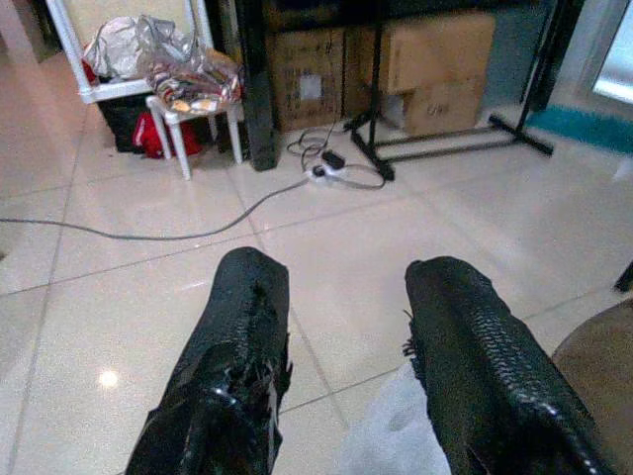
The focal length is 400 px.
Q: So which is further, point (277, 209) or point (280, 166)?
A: Point (280, 166)
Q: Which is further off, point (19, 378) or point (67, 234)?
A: Point (67, 234)
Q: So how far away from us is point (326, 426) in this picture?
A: Approximately 27.4 in
